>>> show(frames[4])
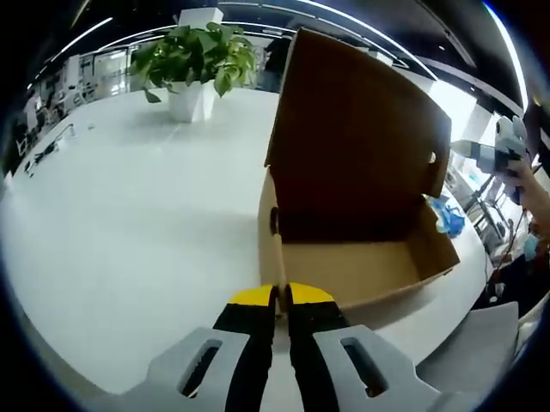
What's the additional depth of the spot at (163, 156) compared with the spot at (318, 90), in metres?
Approximately 0.150 m.
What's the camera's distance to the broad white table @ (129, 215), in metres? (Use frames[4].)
Approximately 0.202 m.
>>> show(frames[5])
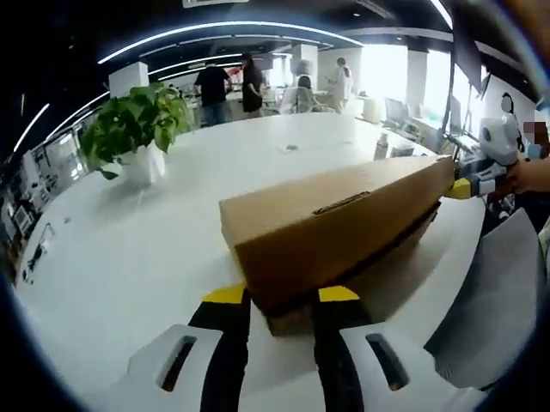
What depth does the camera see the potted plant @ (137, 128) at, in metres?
It's roughly 0.310 m from the lens.
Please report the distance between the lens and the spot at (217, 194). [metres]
0.386 m or so.
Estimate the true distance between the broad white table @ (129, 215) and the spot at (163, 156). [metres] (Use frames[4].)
Roughly 0.158 m.
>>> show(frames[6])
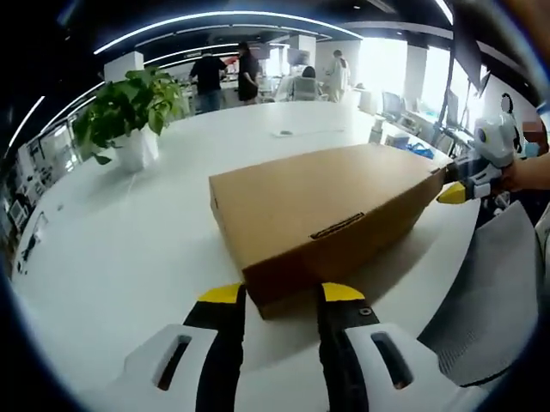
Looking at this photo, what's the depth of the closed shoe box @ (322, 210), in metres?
About 0.116 m from the camera.
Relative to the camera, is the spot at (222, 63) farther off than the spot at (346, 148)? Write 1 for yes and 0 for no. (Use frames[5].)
1
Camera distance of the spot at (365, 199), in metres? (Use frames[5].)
0.100 m from the camera.
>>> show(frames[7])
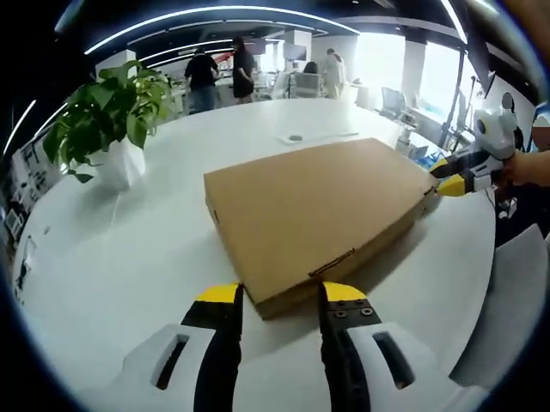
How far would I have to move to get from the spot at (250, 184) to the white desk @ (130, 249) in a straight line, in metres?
They're about 0.235 m apart.
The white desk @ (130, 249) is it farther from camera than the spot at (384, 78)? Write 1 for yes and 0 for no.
0
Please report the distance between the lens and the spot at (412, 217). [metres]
The depth is 0.181 m.
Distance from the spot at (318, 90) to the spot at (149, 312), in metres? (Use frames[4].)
0.299 m
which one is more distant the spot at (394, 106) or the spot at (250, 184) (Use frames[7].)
The farther one is the spot at (394, 106).
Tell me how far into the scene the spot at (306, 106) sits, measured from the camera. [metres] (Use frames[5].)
Roughly 2.722 m from the viewpoint.
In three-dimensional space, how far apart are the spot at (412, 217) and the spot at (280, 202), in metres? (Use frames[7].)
It comes to 0.164 m.
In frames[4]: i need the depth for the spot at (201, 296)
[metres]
0.166 m.
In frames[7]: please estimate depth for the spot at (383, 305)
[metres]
It's about 0.164 m away.
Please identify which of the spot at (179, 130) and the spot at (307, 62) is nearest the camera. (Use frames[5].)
It looks like the spot at (179, 130) is nearer.
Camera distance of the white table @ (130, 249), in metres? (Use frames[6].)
Around 0.217 m.
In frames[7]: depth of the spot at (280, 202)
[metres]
Approximately 0.157 m.
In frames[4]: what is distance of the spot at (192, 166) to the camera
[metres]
Close to 0.307 m.
